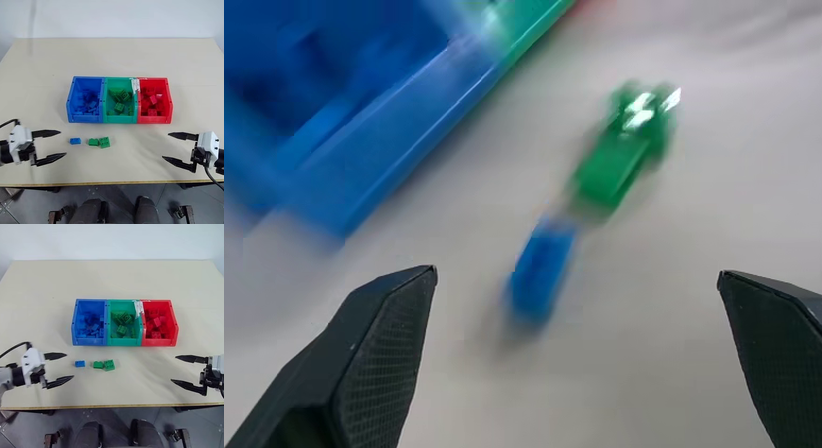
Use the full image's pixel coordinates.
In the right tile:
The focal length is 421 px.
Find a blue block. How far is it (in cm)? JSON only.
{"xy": [540, 276], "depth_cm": 15.4}
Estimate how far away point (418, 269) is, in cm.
9.6
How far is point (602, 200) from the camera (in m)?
0.185
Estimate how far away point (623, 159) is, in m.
0.191
